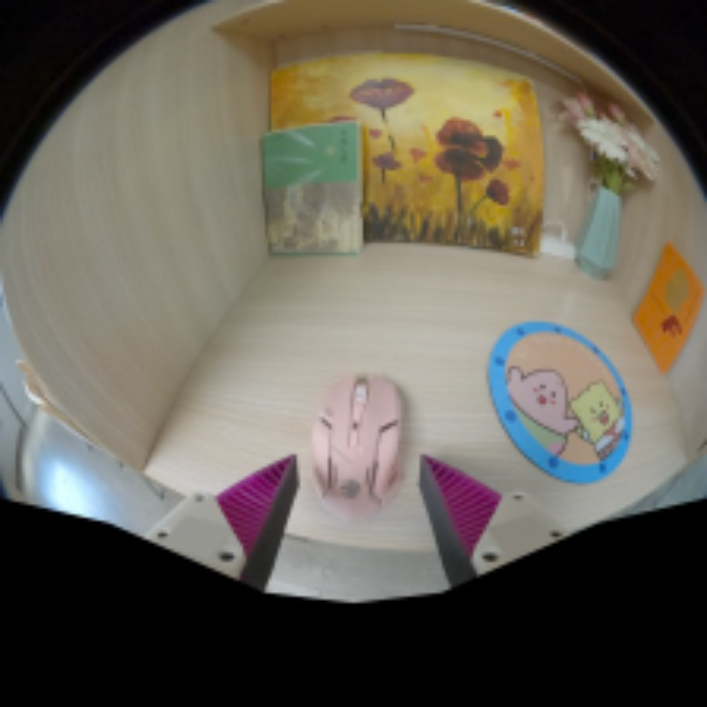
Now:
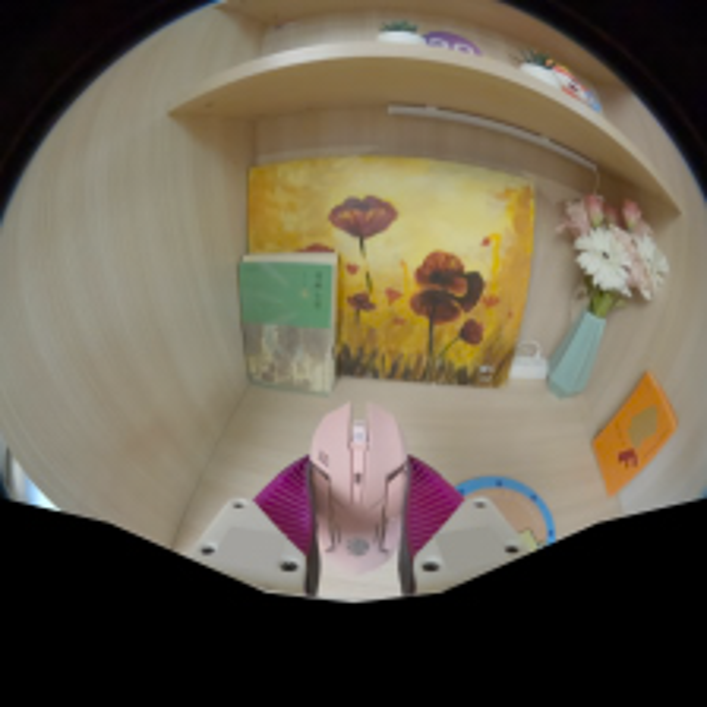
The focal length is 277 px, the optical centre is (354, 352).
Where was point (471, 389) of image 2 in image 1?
[506, 255]
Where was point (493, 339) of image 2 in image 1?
[520, 200]
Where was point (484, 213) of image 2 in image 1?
[491, 94]
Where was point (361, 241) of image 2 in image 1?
[382, 111]
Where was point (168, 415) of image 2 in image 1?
[180, 246]
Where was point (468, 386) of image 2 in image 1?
[502, 251]
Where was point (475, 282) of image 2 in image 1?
[494, 146]
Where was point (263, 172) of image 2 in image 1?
[285, 71]
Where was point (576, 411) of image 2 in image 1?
[609, 291]
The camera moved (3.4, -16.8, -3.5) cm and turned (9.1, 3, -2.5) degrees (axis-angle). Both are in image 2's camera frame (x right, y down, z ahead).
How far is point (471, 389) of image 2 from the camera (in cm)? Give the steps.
Match in image 1: (506, 255)
Lens distortion: too large to triangulate
Estimated depth ≈ 50.2 cm
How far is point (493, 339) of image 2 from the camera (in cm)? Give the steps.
Match in image 1: (520, 200)
Lens distortion: too large to triangulate
Estimated depth ≈ 45.0 cm
